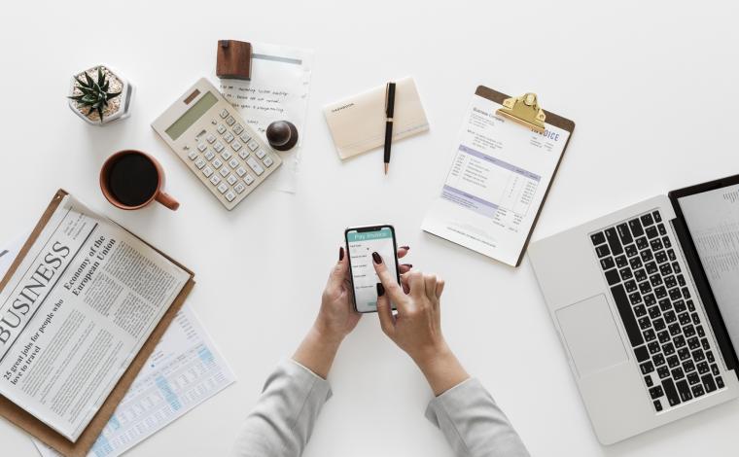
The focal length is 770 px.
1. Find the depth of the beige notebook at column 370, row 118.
113.3 cm
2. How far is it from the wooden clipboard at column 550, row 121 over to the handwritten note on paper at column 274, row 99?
40.8 cm
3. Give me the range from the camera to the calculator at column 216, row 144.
112.6 cm
